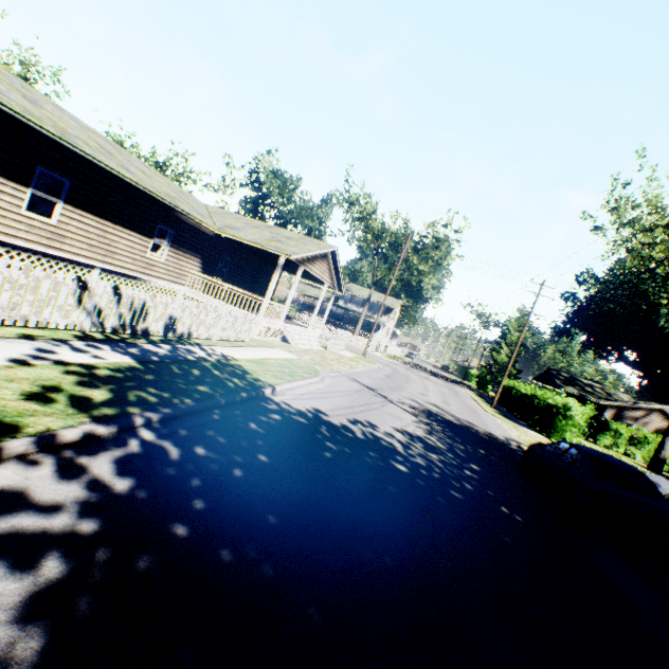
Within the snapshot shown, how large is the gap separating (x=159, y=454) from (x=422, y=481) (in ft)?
16.4

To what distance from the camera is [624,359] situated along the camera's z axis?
66.4 meters

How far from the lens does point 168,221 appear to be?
16002mm

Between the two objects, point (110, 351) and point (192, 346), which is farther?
point (192, 346)

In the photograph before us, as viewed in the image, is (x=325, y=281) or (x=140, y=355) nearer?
(x=140, y=355)

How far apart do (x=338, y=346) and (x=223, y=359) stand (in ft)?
56.6

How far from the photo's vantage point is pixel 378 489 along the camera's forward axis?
227 inches

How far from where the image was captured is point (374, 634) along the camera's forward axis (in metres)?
2.96

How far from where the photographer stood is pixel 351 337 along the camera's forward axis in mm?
46339

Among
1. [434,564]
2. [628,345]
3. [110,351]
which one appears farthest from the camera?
[628,345]

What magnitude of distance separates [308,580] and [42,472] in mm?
2822

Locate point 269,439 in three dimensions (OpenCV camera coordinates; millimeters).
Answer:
(-1171, 1888, 6088)

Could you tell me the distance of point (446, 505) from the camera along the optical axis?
617 centimetres

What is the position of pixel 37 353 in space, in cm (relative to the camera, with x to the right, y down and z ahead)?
(-501, 31, 573)

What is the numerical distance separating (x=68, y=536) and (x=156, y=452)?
5.33ft

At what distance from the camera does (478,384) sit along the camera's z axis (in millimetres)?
53530

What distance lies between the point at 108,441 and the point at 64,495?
1128 millimetres

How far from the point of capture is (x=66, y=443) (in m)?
3.87

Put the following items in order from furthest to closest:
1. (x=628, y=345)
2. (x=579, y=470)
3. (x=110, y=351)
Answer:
(x=628, y=345)
(x=579, y=470)
(x=110, y=351)

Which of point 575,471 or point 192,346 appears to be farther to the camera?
point 192,346

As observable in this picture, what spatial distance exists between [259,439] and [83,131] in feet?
49.8

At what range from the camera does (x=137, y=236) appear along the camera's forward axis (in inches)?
582

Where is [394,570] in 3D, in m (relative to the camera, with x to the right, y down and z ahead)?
(0.68, 2.70, 3.89)
